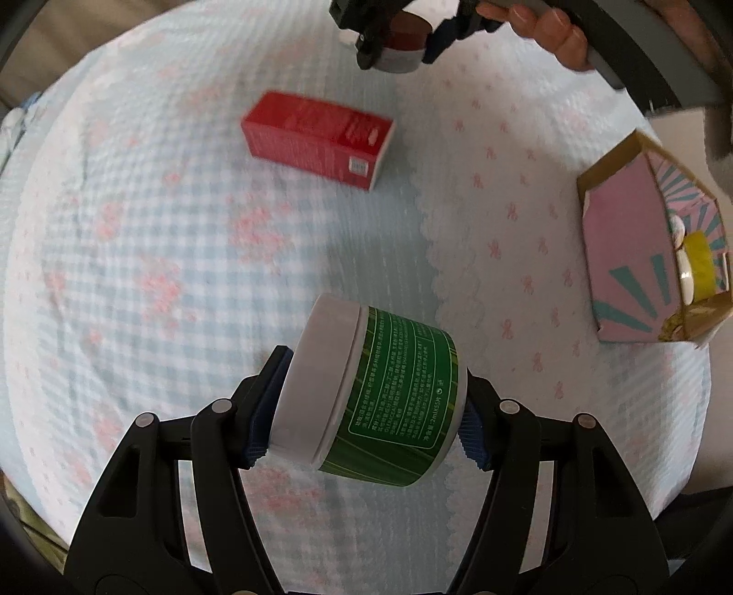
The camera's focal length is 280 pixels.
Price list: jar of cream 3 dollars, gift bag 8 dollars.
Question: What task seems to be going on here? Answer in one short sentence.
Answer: Grippers seem to be picking up small containers, perhaps to pack or sort them.

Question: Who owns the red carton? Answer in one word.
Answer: Unknown

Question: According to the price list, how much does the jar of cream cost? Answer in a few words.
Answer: 3 dollars

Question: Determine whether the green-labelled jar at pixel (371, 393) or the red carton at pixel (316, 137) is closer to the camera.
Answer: the green-labelled jar

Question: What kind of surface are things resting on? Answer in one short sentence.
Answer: They are on a pale cloth with blue checks and pink floral patterns.

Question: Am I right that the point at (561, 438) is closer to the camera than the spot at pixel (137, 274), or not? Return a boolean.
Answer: true

